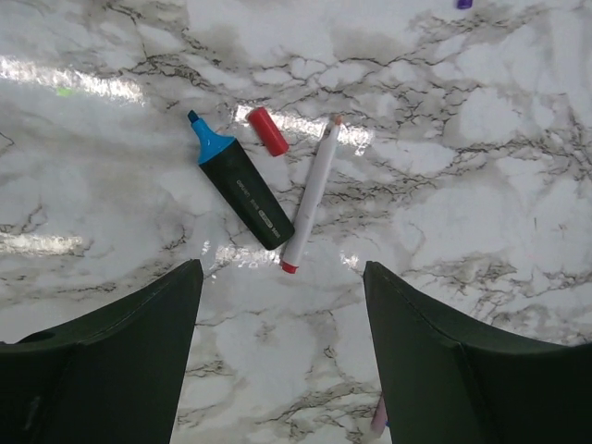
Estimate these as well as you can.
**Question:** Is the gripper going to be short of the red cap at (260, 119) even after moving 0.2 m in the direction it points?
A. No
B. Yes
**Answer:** A

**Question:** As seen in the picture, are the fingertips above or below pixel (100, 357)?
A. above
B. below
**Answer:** A

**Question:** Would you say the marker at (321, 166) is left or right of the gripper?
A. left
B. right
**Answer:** B

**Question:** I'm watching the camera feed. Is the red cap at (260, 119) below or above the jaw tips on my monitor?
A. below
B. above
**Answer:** B

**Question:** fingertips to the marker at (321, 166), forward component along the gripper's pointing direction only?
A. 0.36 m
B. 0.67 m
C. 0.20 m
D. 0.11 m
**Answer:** D

